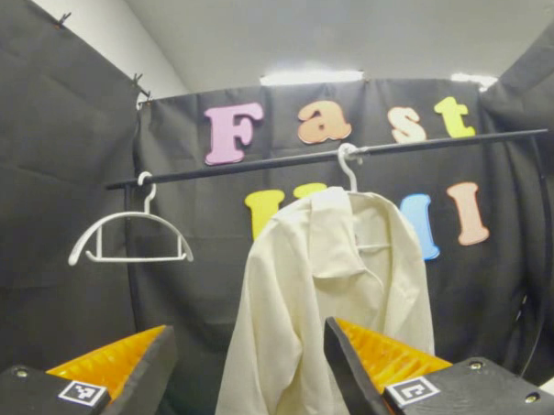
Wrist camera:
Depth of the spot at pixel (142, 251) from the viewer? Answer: 43.3in.
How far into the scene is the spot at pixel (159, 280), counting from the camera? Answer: 42.4in.
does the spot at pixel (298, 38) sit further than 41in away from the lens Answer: Yes.
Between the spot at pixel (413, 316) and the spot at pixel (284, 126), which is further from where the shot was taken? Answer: The spot at pixel (284, 126).
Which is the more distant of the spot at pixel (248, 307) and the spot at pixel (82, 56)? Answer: The spot at pixel (82, 56).
